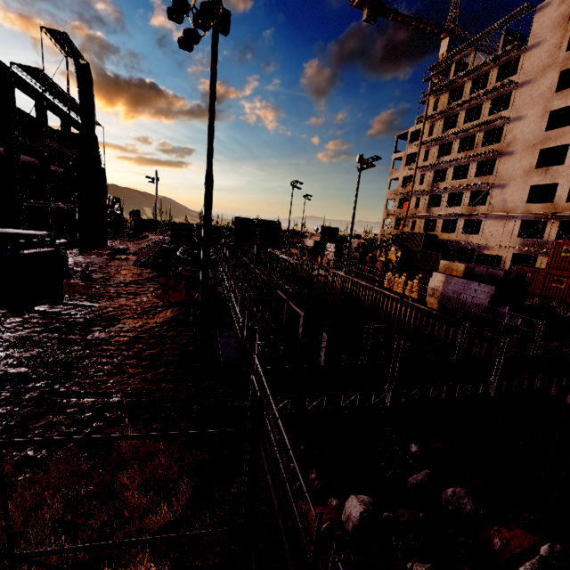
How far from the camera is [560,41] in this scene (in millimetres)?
31484

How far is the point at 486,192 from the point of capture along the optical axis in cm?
4266

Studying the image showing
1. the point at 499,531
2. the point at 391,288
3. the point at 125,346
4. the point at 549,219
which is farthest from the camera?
the point at 549,219

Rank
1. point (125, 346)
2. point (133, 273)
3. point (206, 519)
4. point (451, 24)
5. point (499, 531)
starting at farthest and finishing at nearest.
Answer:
point (451, 24) → point (133, 273) → point (499, 531) → point (125, 346) → point (206, 519)

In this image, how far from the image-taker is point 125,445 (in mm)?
4750

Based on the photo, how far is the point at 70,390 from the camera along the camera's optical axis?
6.50 meters

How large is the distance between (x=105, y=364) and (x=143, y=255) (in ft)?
74.1

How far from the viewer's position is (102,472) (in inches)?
180

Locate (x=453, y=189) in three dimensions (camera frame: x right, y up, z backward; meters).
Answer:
(25.96, 14.73, -43.84)

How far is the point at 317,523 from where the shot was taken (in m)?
2.83

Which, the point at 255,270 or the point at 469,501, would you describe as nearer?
the point at 469,501

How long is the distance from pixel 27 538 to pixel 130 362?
4.89 meters

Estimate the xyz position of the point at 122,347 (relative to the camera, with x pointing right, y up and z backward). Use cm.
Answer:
(-504, -195, -884)

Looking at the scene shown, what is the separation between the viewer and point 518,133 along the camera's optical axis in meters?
35.3

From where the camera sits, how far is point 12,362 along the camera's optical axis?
7.40 meters

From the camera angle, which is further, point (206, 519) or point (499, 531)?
point (499, 531)

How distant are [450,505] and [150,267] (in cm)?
2247

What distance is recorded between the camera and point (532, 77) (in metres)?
34.1

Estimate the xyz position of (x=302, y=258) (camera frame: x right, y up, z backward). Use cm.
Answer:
(237, 358, -3888)

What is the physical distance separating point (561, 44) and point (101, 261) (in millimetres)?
52012

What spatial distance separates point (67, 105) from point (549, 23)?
51.3 m

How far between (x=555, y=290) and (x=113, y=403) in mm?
32574

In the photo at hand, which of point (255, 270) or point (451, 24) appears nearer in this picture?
point (255, 270)
